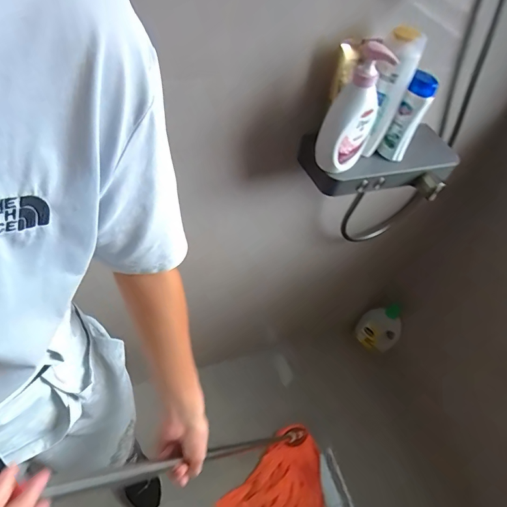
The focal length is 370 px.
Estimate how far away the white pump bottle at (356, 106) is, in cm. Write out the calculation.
Edges: (383, 43), (327, 173)
Actual span ≈ 23.5 cm
Apparent span = √((383 − 327)² + (173 − 43)²) = 142 px
Distance = focal length × actual span / apparent span = 370 × 23.5 / 142 = 61.2 cm
